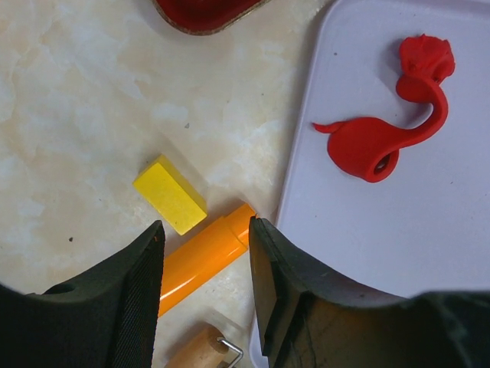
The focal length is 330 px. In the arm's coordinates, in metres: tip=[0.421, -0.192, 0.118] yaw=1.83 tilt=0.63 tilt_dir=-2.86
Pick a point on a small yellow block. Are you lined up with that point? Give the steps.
Small yellow block: pixel (161, 185)
Spot straight below the gripper: (213, 178)
Gap right in the image ~ -0.035 m
Gap up in the image ~ 0.001 m
Image right, in the arm's axes = (cos(yaw), sin(yaw)) = (cos(1.83), sin(1.83)) = (-0.256, 0.967)
Image up, in the arm's axes = (-sin(yaw), cos(yaw)) = (-0.967, -0.256)
Move = gap right * image right + gap up * image up = -0.035 * (-0.256, 0.967) + 0.001 * (-0.967, -0.256) = (0.008, -0.034) m
Target = tip + move = (0.421, -0.192) + (0.008, -0.034) = (0.429, -0.226) m
Length of the move = sqrt(0.008**2 + (-0.034)**2) = 0.035 m
Lined up (within 0.02 m)? 0.035 >= 0.02, so no
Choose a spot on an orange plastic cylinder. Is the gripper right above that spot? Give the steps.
Orange plastic cylinder: pixel (209, 252)
Spot straight below the gripper: (213, 178)
Gap right in the image ~ -0.003 m
Gap up in the image ~ -0.047 m
Image right, in the arm's axes = (cos(yaw), sin(yaw)) = (cos(1.83), sin(1.83)) = (-0.256, 0.967)
Image up, in the arm's axes = (-sin(yaw), cos(yaw)) = (-0.967, -0.256)
Move = gap right * image right + gap up * image up = -0.003 * (-0.256, 0.967) + (-0.047) * (-0.967, -0.256) = (0.046, 0.009) m
Target = tip + move = (0.421, -0.192) + (0.046, 0.009) = (0.467, -0.183) m
Length of the move = sqrt(0.046**2 + 0.009**2) = 0.047 m
Lined up (within 0.02 m)? 0.047 >= 0.02, so no
